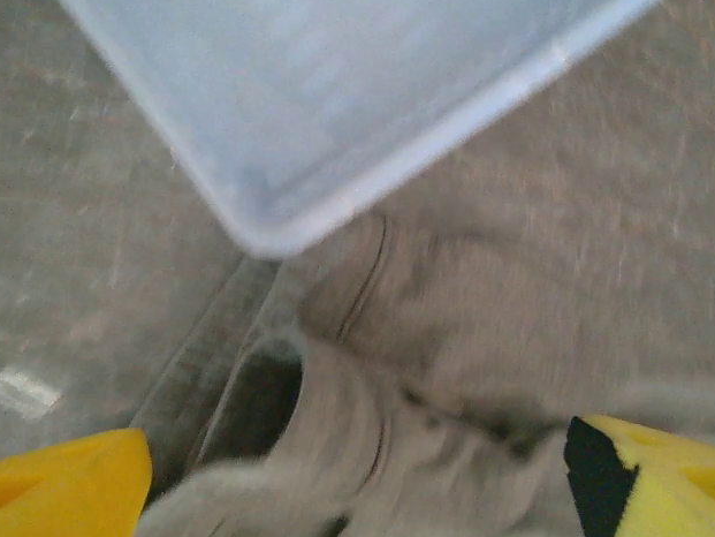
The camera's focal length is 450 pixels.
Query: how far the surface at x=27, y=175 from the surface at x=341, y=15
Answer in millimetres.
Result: 172mm.
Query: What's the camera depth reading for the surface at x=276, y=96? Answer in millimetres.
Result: 230mm.
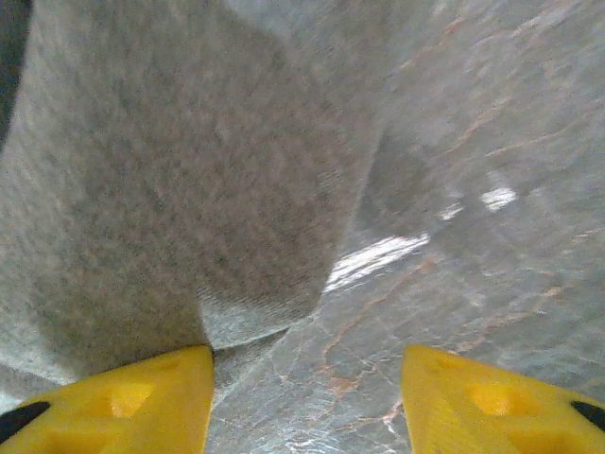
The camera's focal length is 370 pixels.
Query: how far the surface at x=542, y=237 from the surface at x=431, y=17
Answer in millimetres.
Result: 77mm.
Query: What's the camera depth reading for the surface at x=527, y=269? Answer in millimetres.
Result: 125mm.
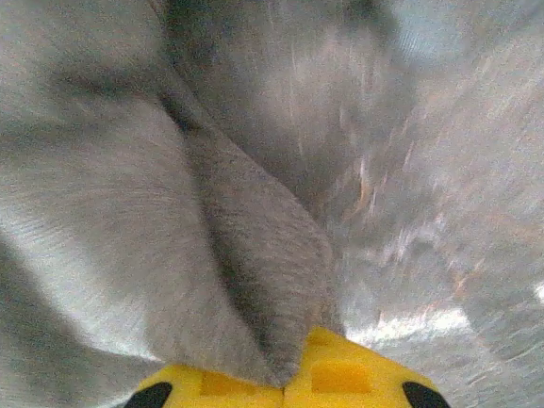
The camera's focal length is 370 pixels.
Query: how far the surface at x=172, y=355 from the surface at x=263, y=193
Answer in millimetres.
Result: 59mm.
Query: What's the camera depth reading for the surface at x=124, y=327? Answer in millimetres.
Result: 74mm.
